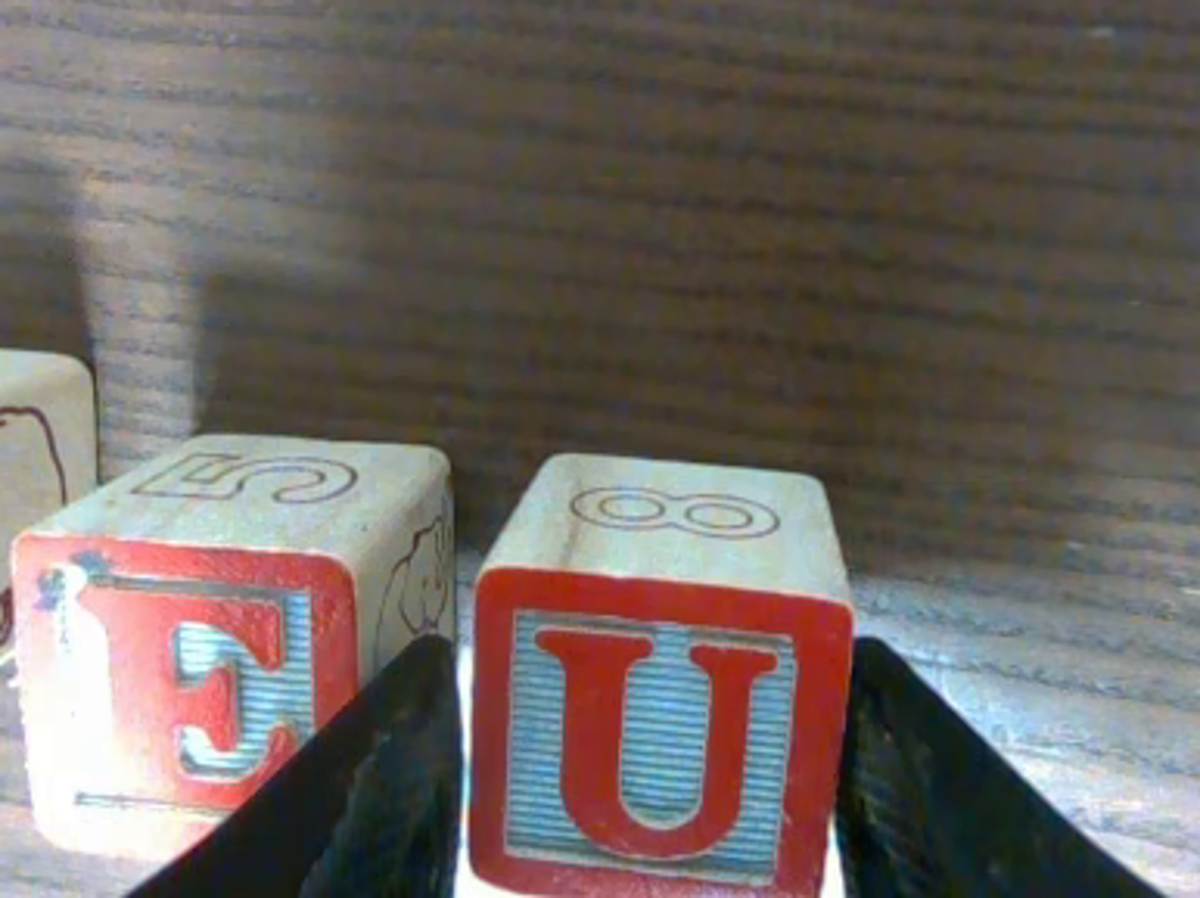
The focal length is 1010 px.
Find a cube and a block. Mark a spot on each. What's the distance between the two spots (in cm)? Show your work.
Cube: pixel (231, 585), depth ≈ 8.3 cm
Block: pixel (666, 629), depth ≈ 7.8 cm
Gap in the image plane ≈ 3.6 cm
Depth gap = 8.3 - 7.8 = 0.5 cm
Distance = sqrt(gap in the image plane^2 + depth gap^2) = sqrt(3.6^2 + 0.5^2) = 3.6 cm
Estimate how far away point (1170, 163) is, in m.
0.10
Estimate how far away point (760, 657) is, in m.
0.08
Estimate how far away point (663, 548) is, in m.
0.08
